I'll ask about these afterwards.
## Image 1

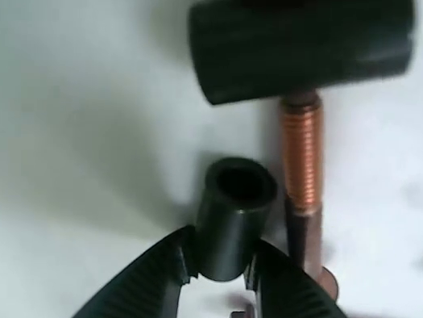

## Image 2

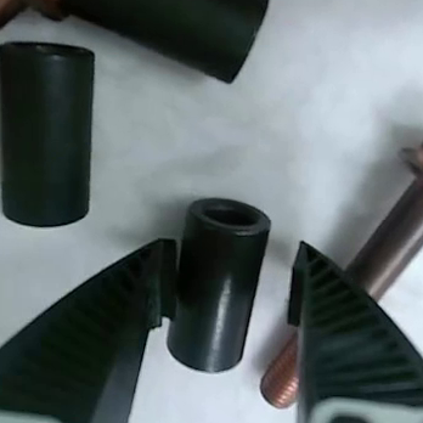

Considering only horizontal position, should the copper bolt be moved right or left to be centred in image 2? Left.
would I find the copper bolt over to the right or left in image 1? Right.
